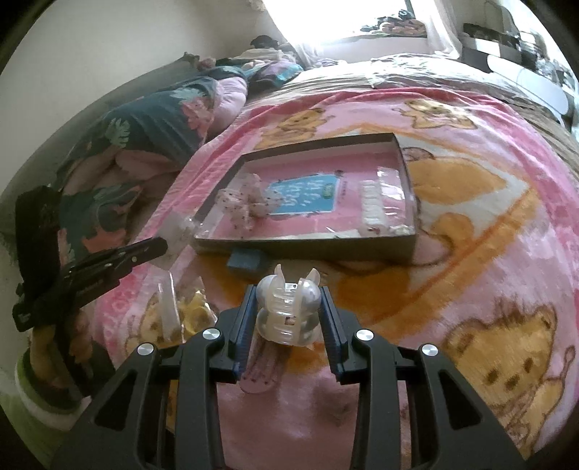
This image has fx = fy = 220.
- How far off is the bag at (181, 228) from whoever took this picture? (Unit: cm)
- 20.3 cm
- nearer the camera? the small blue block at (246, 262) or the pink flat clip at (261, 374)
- the pink flat clip
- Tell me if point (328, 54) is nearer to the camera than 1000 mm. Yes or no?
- no
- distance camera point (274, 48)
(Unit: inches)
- 72.1 in
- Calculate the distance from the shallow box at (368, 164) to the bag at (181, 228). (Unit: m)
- 0.286 m
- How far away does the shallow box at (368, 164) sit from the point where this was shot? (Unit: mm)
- 326 mm
